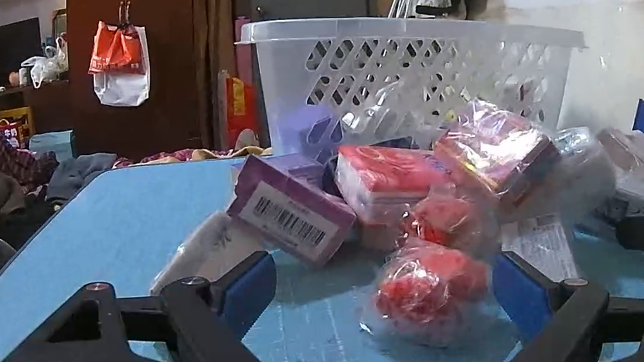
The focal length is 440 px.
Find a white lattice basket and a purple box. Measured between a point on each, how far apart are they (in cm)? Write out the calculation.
White lattice basket: at (339, 80), depth ≈ 29.9 cm
Purple box: at (287, 209), depth ≈ 20.9 cm
Difference in the image plane ≈ 8.1 cm
Depth difference = 29.9 − 20.9 = 9.0 cm
Total distance = √(difference in the image plane² + depth difference²) = √(8.1² + 9.0²) = 12.1 cm
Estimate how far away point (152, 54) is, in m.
2.072
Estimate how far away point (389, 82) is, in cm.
30.7
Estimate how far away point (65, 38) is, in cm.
197.2
